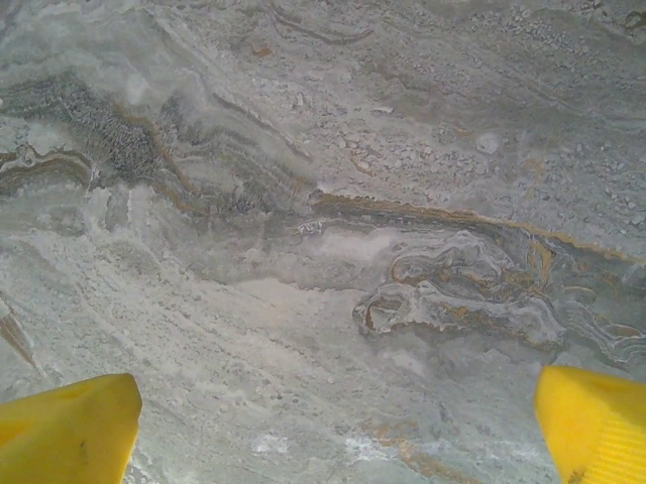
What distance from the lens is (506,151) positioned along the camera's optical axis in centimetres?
19.4

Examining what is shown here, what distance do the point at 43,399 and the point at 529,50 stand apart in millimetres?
229

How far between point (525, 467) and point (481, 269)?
0.104m

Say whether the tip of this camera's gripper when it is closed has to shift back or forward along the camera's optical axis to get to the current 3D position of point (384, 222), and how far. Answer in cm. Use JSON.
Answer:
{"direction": "forward", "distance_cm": 10.4}

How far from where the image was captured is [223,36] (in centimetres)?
19.6

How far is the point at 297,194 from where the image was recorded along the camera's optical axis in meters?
0.198

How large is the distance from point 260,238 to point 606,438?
0.158 metres

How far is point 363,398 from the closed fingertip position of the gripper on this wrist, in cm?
11.7

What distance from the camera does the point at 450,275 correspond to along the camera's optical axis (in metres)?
0.197

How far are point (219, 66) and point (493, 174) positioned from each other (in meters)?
0.146

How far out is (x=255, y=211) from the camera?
198mm

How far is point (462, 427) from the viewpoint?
0.653ft

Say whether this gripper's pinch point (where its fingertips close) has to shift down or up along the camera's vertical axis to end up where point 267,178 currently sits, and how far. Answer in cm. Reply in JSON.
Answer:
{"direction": "up", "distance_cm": 6.7}

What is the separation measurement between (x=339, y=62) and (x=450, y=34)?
56 millimetres

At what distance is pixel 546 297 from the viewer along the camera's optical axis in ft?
0.641

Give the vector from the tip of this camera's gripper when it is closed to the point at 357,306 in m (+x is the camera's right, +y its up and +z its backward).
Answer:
(0.014, 0.003, -0.106)

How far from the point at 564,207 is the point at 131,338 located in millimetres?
228

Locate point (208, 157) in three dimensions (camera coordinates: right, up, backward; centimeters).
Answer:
(-6.0, 4.3, -19.8)

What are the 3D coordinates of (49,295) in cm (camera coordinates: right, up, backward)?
(-14.4, -2.8, -20.3)

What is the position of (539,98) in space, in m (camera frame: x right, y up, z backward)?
(0.104, 0.071, -0.192)

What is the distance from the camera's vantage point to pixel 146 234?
0.201 m

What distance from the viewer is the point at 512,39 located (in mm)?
192
